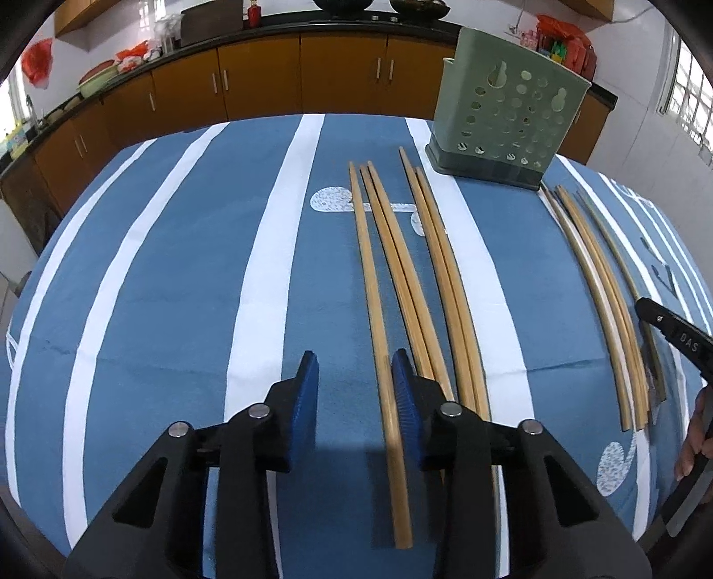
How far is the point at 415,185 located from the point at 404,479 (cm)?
20.4 cm
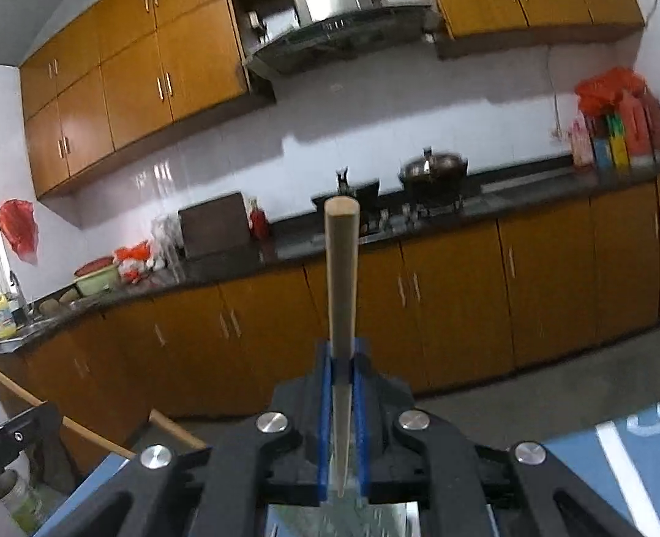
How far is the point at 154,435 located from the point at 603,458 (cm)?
203.1 cm
